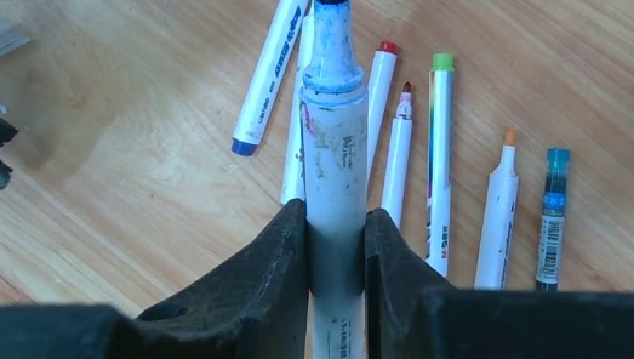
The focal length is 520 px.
Measure how much further back the spot at pixel (135, 63) is relative to the spot at pixel (295, 217).
=> Looks like 12.7 cm.
Give me the direct distance from the spot at pixel (135, 63) to the spot at pixel (447, 232).
=> 16.9 cm
Tell me the distance from the viewpoint to the spot at pixel (387, 97).
=> 23.5 cm, roughly.
Check which of the spot at pixel (447, 232) and the spot at pixel (76, 203) is farther from the camera.
=> The spot at pixel (76, 203) is further.
Tell me the distance from the viewpoint to the spot at pixel (427, 33).
=> Roughly 23.1 cm from the viewpoint.
does the spot at pixel (78, 183) exceed 10 cm in distance from the camera
(yes/no)
=> yes
Length of the straight line joining the spot at pixel (295, 217) and the spot at pixel (78, 183)?
=> About 18.0 cm.
